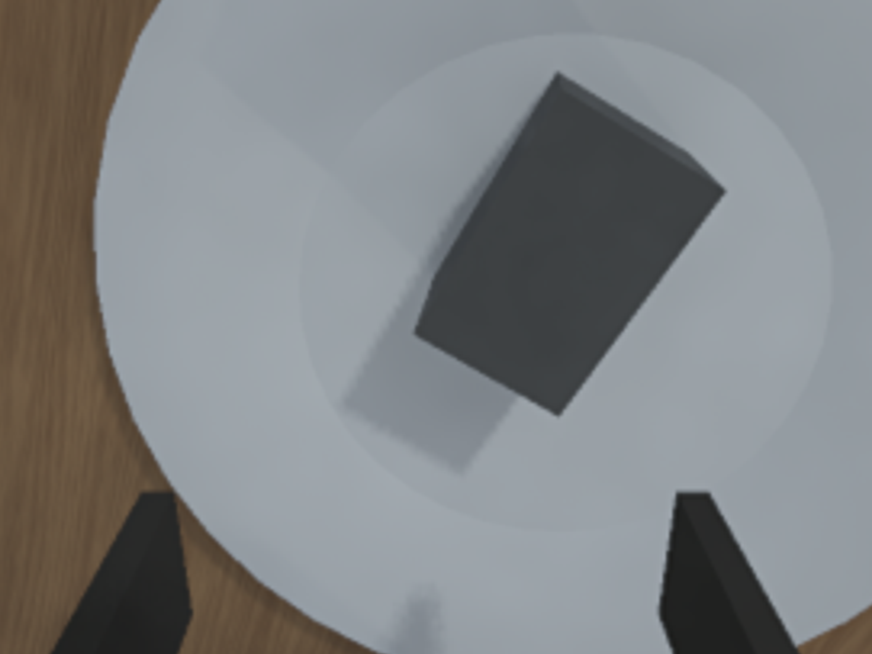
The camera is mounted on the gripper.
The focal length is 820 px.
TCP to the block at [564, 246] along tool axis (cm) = 5
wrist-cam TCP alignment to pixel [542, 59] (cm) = right 3, then up 6
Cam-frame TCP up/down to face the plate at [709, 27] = up
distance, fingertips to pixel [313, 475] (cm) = 10
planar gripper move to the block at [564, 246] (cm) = right 3, then up 3
